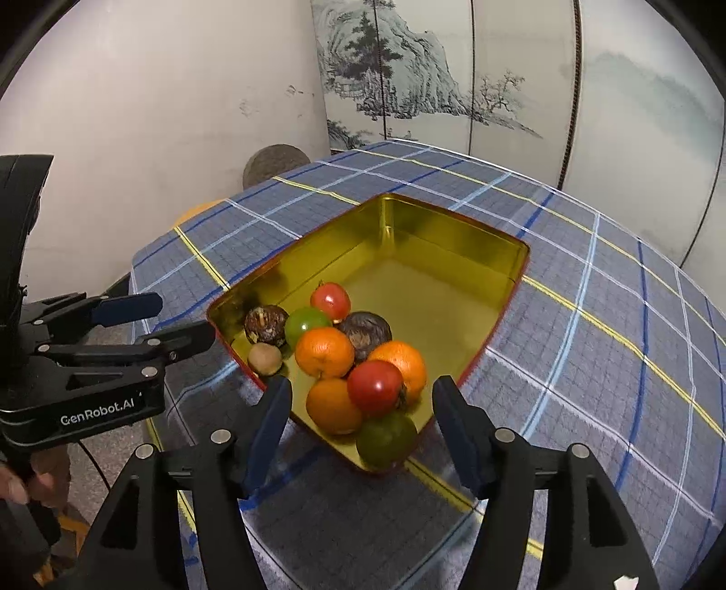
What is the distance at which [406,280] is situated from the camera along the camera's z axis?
0.266m

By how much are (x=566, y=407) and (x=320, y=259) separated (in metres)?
0.260

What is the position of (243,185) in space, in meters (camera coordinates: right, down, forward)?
(-0.698, -0.734, 1.446)

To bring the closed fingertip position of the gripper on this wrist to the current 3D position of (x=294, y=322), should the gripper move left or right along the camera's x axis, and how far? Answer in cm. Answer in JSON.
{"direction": "left", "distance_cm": 4.9}

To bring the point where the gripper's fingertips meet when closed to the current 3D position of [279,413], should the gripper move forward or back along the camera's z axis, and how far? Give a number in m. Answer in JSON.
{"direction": "back", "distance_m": 0.036}

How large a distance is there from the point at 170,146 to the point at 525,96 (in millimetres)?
1624

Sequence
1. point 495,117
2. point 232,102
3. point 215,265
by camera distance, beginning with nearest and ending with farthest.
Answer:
point 215,265
point 495,117
point 232,102

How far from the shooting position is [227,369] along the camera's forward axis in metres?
0.211

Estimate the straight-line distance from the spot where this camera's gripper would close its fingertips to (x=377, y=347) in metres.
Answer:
0.051

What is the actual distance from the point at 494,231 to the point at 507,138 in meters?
0.860

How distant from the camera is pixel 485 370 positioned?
7.70 inches

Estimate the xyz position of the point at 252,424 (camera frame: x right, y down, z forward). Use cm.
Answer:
(-3.4, 3.7, 7.9)

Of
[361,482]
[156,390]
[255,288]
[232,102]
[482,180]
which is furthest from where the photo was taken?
[232,102]

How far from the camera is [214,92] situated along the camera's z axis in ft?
3.324

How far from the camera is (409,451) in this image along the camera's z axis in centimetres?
12.1

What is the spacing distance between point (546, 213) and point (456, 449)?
43.7 centimetres

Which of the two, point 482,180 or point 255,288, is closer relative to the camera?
point 255,288

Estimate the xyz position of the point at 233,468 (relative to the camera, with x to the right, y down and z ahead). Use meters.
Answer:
(-0.036, 0.045, 0.063)

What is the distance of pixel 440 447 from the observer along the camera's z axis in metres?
0.160

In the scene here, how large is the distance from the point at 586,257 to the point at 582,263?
0.021 metres

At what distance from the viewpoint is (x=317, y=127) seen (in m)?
1.528

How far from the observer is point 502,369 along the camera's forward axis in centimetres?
19.4

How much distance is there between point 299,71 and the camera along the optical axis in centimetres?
121.6

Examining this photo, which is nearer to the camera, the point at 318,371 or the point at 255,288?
the point at 318,371

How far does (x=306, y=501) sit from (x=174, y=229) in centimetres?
48.2

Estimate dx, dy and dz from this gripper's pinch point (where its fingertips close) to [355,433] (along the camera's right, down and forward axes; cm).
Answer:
(-0.4, 4.5, 4.0)

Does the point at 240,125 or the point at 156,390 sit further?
the point at 240,125
